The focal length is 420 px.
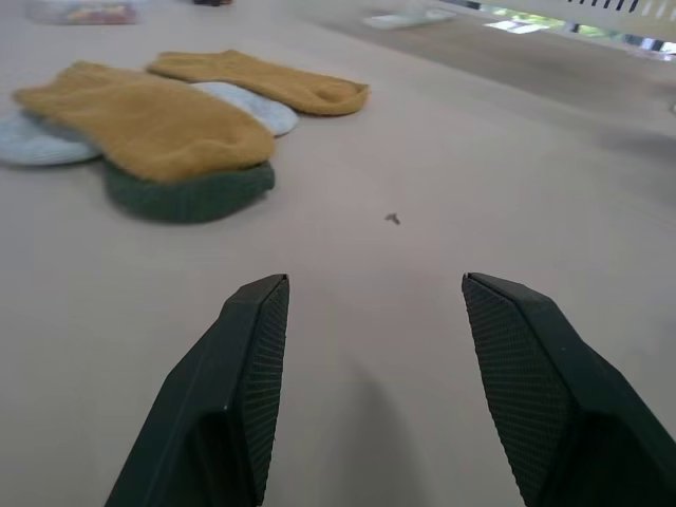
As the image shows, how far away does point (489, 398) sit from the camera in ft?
0.291

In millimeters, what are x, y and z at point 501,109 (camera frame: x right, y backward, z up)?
(123, -312, 112)

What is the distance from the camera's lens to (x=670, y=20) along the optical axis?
1.012 ft

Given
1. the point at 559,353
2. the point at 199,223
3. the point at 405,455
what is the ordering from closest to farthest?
the point at 559,353 → the point at 405,455 → the point at 199,223

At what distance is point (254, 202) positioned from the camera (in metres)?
0.193

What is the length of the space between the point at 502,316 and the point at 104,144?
0.208 meters

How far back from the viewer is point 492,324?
8.6cm

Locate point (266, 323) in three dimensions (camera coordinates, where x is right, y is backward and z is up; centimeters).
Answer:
(-1.3, -7.7, -1.2)

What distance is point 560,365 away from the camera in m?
0.063

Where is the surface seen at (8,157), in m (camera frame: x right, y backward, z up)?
(-0.166, -0.206, 0.050)

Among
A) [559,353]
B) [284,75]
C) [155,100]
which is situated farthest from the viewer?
[284,75]

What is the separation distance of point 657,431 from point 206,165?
0.601 feet

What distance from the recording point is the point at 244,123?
0.227 meters

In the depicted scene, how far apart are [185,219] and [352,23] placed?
16.98 inches

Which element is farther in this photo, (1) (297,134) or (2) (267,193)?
(1) (297,134)

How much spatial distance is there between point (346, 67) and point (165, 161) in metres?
0.230

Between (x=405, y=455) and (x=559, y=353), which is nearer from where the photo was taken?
(x=559, y=353)

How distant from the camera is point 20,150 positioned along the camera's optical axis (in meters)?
0.207

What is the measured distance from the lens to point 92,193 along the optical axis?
18.9cm

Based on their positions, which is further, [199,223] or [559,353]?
[199,223]

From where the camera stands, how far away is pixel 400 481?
0.330 ft

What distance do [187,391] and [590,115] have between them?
0.359 meters
